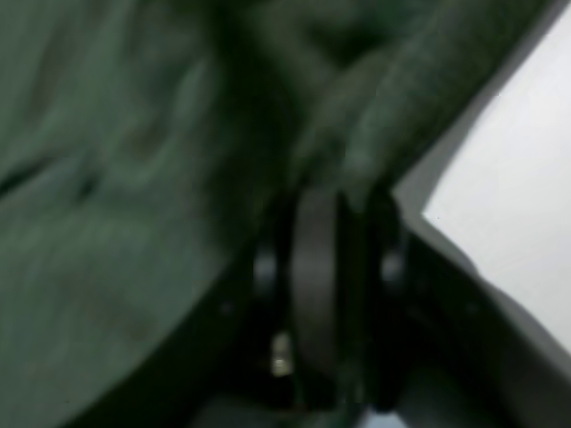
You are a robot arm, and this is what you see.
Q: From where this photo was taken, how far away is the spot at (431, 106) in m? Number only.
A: 0.096
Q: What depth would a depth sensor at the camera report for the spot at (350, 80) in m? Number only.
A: 0.109
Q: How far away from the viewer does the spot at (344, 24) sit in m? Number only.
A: 0.109
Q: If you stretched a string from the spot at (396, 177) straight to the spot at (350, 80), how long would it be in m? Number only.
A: 0.023
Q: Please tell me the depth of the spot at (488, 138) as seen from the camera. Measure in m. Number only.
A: 0.096
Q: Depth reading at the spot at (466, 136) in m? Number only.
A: 0.097
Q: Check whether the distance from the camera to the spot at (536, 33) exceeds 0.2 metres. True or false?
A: False
